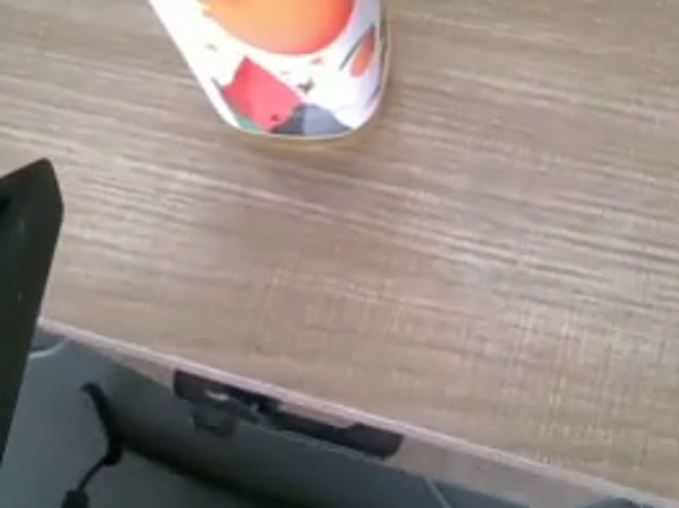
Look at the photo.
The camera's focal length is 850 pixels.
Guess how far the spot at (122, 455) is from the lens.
39.5 inches

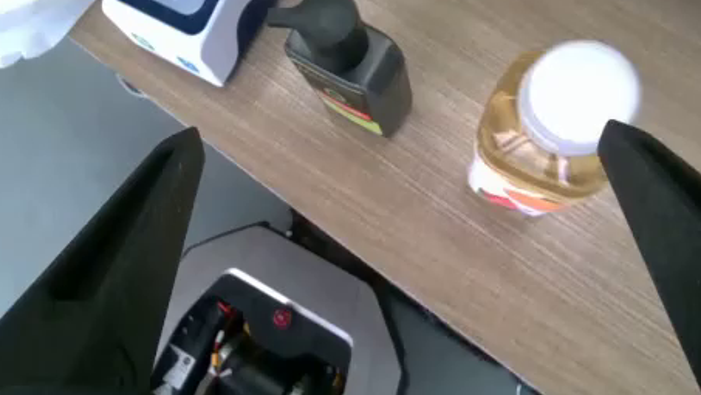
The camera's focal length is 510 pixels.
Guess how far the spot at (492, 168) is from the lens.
9.2 inches

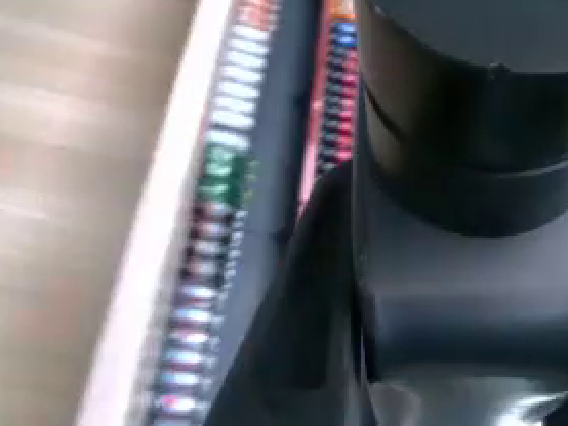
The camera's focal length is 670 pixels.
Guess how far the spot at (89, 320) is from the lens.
25.1 inches

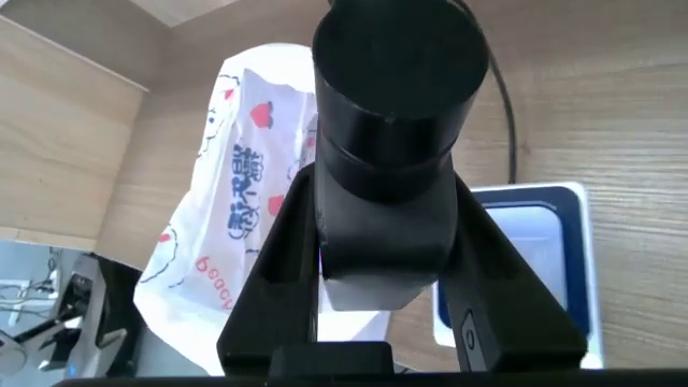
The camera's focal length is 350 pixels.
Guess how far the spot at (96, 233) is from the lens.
26.0 inches

